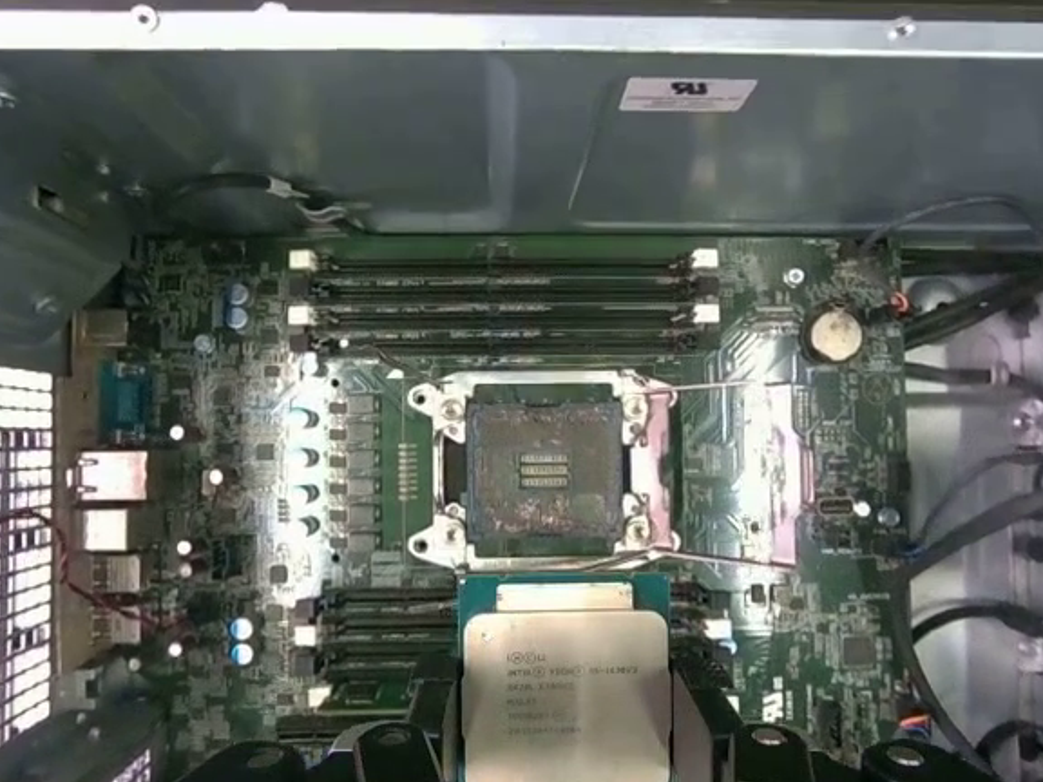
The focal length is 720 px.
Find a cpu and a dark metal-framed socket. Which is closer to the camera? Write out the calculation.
Cpu: pixel (567, 703), depth ≈ 14.4 cm
Dark metal-framed socket: pixel (535, 471), depth ≈ 27.4 cm
Depths: 14.4 < 27.4
Closer: cpu
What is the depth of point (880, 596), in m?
0.280
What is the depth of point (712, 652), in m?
0.261
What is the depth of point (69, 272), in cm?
20.7
